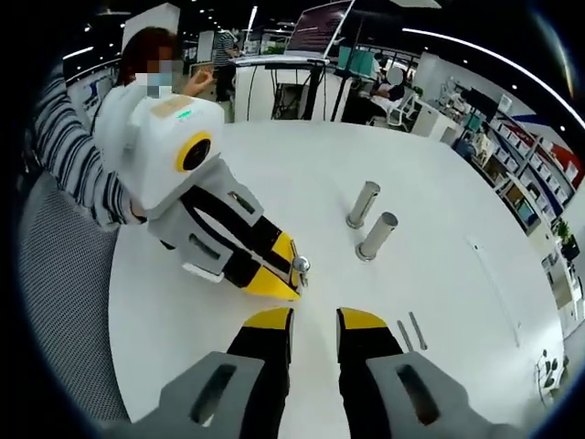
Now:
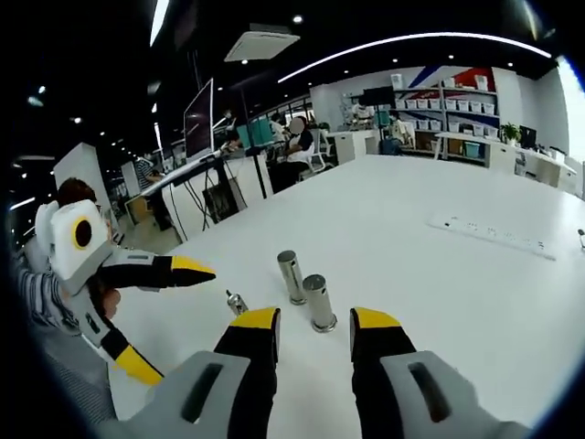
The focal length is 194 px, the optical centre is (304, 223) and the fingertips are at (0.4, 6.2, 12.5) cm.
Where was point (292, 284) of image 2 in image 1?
[361, 208]
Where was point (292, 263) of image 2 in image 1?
[374, 194]
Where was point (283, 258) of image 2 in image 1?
[369, 186]
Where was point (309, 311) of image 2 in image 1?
[362, 238]
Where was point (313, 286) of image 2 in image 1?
[389, 221]
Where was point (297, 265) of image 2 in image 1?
[375, 198]
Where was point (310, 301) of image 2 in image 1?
[372, 231]
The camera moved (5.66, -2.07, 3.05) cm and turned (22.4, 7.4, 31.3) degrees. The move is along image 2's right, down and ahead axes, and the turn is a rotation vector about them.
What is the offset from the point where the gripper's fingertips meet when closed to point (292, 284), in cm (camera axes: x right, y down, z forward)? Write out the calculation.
Match in image 1: (361, 208)
Lens distortion: small
Without the rotation = (361, 208) rotated by (-22.4, -7.4, -31.3) degrees = (341, 260)
Shift in x = 341 − 292 = 49 px
Pixels from centre = 341 − 304 = 37 px
Depth = (focal length × move right − pixels from centre × move ahead) / shift = (194 × 5.66 − 37 × 3.05) / 49 = (1098.04 − 112.85) / 49 = 985.19 / 49 = 20.1 cm
Right of the camera ≈ -1.2 cm
Down from the camera ≈ 6.6 cm
From the fingertips = (right, down, depth) − fingertips = (-1.2, 6.6, 20.1) − (0.4, 6.2, 12.5) = (-1.6, 0.4, 7.6) cm
Would the fingertips close on that exact spot? no
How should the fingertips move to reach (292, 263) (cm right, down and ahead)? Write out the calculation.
Match in image 1: (374, 194)
Lens distortion: small
Without the rotation = (374, 194) rotated by (-22.4, -7.4, -31.3) degrees = (343, 242)
Shift in x = 343 − 292 = 51 px
Pixels from centre = 343 − 304 = 39 px
Depth = (focal length × move right − pixels from centre × move ahead) / shift = (194 × 5.66 − 39 × 3.05) / 51 = (1098.04 − 118.95) / 51 = 979.09 / 51 = 19.2 cm
Right of the camera = (x − centre x) × depth / focal length = (292 − 304) × 19.2 / 194 = -1.2 cm
Down from the camera = (y − centre y) × depth / focal length = (263 − 223) × 19.2 / 194 = 4.0 cm
From the fingertips = (right, down, depth) − fingertips = (-1.2, 4.0, 19.2) − (0.4, 6.2, 12.5) = (-1.6, -2.2, 6.7) cm
Would the fingertips close on that exact spot? no
